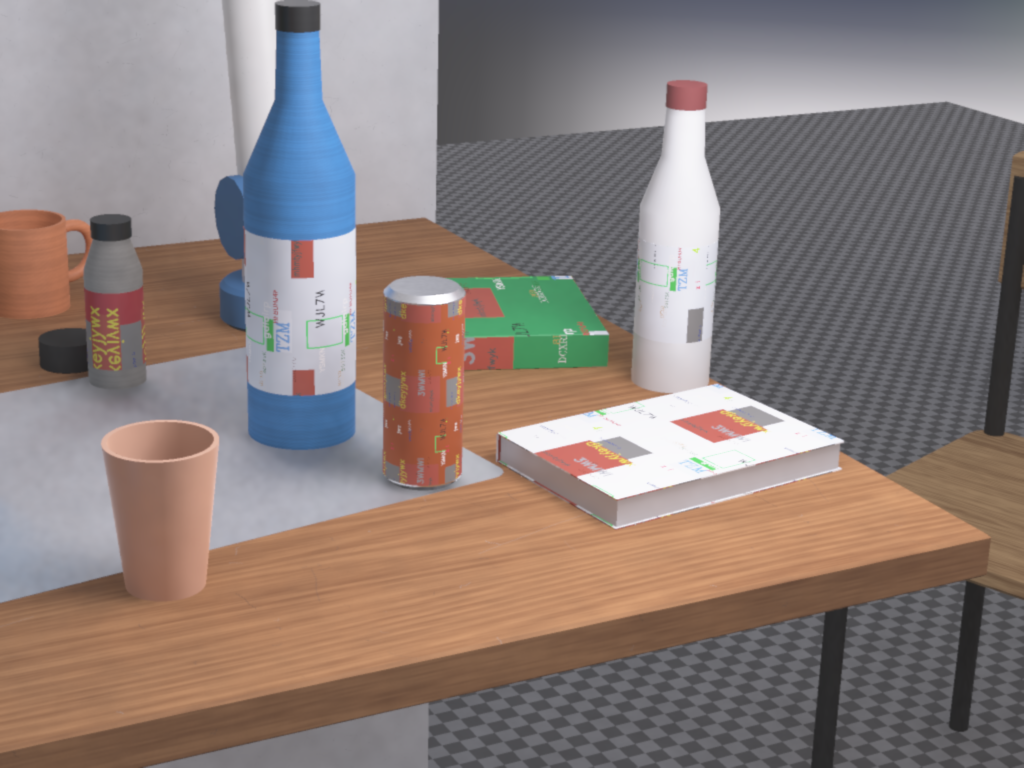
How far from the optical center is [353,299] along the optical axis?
131.3 cm

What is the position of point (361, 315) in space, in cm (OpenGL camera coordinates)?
(-12.7, 5.8, -161.0)

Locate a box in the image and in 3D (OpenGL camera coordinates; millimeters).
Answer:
(530,324), at (15, 47, -1507)

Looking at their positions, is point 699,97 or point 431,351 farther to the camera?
point 699,97

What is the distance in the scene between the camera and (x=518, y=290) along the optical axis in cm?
159.4

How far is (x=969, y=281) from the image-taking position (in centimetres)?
496.1

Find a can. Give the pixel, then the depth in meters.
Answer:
[423, 382], 1.227 meters

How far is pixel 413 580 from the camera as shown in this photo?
44.43 inches

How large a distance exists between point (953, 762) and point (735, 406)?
149.0 cm

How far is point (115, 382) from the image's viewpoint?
1.420 meters

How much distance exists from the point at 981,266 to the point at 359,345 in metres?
3.832

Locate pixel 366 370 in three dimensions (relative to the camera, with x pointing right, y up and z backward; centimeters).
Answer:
(-11.3, 1.0, -147.8)

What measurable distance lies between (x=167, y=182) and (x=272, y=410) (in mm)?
537

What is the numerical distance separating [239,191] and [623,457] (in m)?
0.438

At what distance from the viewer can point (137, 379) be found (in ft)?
4.688

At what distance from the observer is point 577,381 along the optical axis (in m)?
1.468

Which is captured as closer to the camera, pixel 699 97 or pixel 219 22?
pixel 699 97

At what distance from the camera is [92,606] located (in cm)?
108.5

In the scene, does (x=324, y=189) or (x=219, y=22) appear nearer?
(x=324, y=189)
